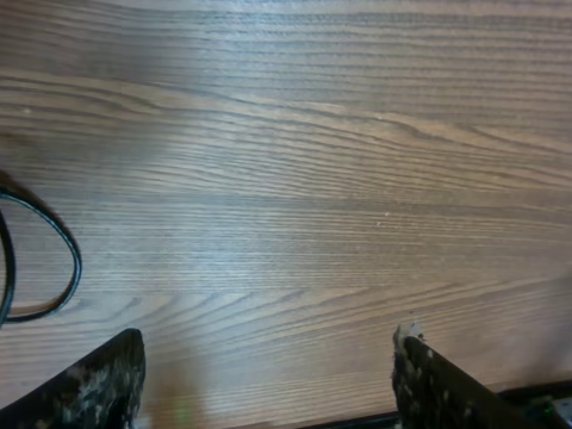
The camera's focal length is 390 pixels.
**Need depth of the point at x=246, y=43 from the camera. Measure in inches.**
roughly 9.4 in

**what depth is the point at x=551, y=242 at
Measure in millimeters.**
roughly 434 mm

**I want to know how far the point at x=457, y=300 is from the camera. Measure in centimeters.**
roughly 43.2 cm

